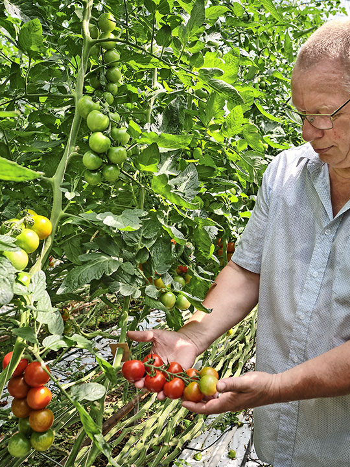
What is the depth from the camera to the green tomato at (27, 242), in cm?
81.0
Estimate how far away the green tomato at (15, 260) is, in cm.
76.6
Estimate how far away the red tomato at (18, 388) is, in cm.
86.5
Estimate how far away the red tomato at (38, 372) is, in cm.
85.2
